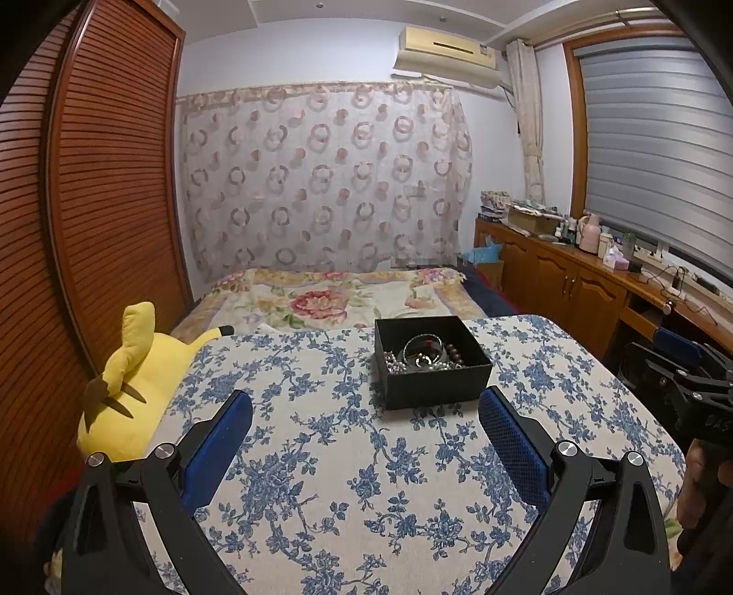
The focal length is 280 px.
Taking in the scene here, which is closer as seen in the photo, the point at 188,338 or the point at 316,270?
the point at 188,338

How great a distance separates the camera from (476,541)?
168 mm

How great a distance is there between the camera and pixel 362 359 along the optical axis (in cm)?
41.5

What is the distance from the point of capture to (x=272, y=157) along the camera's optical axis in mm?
1786

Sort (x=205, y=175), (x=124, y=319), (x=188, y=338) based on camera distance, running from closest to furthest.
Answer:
1. (x=124, y=319)
2. (x=188, y=338)
3. (x=205, y=175)

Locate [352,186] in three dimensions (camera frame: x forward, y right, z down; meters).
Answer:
(1.990, -0.104, -0.943)

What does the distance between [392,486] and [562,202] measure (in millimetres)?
2251

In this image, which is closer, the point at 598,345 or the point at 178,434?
the point at 178,434

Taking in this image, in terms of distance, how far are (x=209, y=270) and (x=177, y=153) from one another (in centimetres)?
103.4

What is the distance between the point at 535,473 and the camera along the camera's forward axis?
0.06 meters

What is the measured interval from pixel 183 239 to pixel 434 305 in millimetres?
1956

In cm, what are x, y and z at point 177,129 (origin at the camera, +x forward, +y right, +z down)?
(148.1, -147.8, -142.1)

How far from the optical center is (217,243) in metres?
1.99

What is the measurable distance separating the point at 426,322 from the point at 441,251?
2.02 m

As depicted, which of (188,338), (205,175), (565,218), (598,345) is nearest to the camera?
(188,338)

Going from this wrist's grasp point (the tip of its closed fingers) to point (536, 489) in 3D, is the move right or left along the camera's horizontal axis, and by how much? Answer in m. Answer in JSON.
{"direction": "right", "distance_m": 0.049}

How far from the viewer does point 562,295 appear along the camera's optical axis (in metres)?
1.35

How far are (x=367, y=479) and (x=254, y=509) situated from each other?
0.11 metres

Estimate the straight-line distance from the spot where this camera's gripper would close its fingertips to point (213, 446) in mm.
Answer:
76

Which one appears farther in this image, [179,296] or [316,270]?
[316,270]

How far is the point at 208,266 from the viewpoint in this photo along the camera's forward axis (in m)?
2.05

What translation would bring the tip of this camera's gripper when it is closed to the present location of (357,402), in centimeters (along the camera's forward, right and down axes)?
(20.3, -1.0, 7.7)

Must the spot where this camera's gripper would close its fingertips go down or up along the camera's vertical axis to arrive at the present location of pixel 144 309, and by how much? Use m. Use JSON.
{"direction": "up", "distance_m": 0.040}

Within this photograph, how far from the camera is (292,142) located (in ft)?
5.79

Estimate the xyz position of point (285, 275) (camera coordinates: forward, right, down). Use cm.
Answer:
(146.7, -43.3, -19.2)

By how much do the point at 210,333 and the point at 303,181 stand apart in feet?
5.30

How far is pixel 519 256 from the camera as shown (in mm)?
1727
